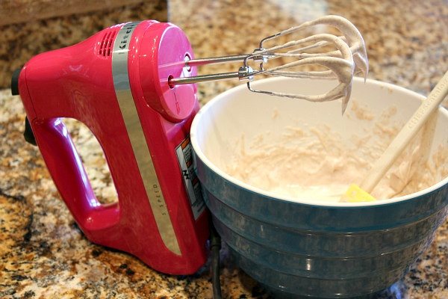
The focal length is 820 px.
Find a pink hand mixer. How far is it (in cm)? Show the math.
Location: (152, 126)
Edge pixels: (51, 174), (352, 28)
Size in pixels = sqrt((352 - 51)**2 + (174 - 28)**2) = 335 px
True size ~ 28.6 cm
Distance from the camera = focal length * true size / size in pixels = 820 * 28.6 / 335 = 70.0 cm
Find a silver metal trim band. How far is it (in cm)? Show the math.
Location: (139, 136)
Edge pixels: (116, 35), (170, 250)
Size in pixels = sqrt((170 - 116)**2 + (250 - 35)**2) = 222 px
True size ~ 18.5 cm
Distance from the camera = focal length * true size / size in pixels = 820 * 18.5 / 222 = 68.3 cm
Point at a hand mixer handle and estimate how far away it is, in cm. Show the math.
Location: (72, 176)
Edge pixels: (41, 121), (102, 229)
Size in pixels = sqrt((102 - 41)**2 + (229 - 121)**2) = 124 px
True size ~ 11.5 cm
Distance from the camera = focal length * true size / size in pixels = 820 * 11.5 / 124 = 76.0 cm
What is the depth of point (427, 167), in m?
0.741
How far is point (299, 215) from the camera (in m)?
0.630
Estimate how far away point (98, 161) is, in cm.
90.9
